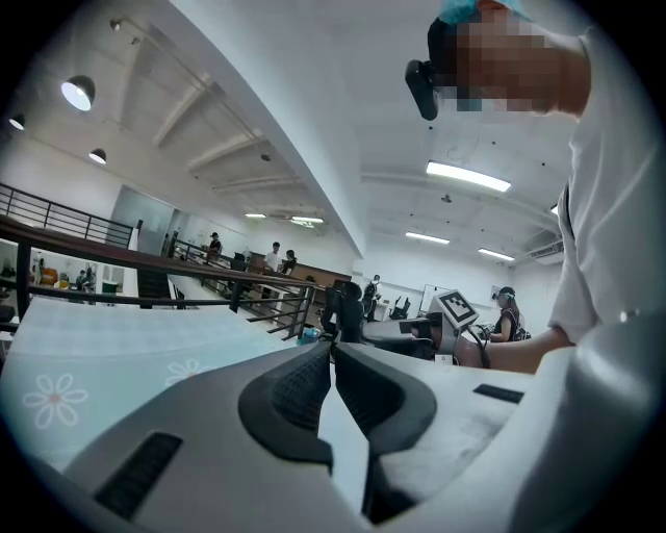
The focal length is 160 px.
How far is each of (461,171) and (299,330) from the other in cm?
319.7

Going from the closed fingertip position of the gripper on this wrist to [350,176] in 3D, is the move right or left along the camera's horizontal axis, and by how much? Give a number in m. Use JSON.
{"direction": "right", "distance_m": 0.313}

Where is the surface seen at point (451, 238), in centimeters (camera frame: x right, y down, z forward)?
(400.7, -92.6, 455.8)

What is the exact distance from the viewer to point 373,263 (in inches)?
216.90

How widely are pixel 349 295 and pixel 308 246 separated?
4.599 metres

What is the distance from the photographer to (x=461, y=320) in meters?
0.193

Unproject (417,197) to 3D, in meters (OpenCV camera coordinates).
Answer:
(2.030, -1.647, 3.313)

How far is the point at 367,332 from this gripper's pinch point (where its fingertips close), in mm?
136

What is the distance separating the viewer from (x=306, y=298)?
2230 millimetres

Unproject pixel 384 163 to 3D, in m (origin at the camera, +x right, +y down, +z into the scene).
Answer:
(1.052, -2.078, 2.782)

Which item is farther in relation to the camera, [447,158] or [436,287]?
[436,287]

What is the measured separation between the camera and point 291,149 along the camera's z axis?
4.066ft

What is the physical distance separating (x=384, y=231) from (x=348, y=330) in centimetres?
480.9

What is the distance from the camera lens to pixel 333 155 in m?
1.922

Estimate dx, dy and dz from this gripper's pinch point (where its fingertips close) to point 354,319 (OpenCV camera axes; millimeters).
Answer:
(207, 470, 1392)

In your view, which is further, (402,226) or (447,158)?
(402,226)

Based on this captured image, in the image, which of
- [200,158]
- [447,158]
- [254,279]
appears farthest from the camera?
[200,158]

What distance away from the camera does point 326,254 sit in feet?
18.980

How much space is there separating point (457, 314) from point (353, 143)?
312.9 centimetres

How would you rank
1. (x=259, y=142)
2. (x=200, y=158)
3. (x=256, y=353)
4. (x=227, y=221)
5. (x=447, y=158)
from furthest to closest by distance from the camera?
(x=227, y=221)
(x=200, y=158)
(x=259, y=142)
(x=447, y=158)
(x=256, y=353)

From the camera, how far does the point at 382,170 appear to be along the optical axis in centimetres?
295.9

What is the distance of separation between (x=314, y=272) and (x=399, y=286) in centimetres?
308.4

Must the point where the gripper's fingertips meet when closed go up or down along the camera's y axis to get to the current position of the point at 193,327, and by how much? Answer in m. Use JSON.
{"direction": "down", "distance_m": 0.218}

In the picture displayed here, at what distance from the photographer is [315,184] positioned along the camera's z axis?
1.788 meters

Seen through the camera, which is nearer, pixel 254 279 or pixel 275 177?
pixel 254 279

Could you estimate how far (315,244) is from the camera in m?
5.890

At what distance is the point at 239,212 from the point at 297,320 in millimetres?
5668
